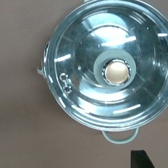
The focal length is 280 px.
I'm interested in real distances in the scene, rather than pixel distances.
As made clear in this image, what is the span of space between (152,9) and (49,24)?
0.23 meters

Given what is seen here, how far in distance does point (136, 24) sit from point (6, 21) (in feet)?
0.93

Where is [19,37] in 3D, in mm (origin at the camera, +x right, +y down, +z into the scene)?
(-145, -103, 613)

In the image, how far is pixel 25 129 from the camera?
66.6cm

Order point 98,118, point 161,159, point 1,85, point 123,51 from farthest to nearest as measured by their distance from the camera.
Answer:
point 161,159, point 1,85, point 98,118, point 123,51

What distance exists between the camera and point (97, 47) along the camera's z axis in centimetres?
57.6

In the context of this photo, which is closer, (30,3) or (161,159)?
(30,3)

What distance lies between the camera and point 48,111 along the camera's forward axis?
25.81 inches

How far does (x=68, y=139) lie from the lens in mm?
672

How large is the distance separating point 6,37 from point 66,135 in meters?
0.27

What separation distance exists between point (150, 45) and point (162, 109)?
5.07 inches

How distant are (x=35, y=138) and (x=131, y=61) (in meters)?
0.33

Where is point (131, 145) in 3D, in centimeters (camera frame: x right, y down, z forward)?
(10.8, 14.0, 67.5)

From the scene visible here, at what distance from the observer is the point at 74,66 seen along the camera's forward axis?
22.64 inches

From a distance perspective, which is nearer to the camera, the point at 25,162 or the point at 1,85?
the point at 1,85

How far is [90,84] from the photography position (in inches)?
22.20

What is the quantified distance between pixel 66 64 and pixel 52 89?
0.217 ft

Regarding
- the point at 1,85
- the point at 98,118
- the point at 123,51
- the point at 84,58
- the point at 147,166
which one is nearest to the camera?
the point at 147,166

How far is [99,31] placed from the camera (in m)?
0.57

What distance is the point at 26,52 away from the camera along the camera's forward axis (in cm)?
62.1

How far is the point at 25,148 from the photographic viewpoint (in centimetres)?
67.7

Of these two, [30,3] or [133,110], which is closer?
[133,110]

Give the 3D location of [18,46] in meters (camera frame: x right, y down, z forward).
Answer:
(-0.148, -0.084, 0.618)
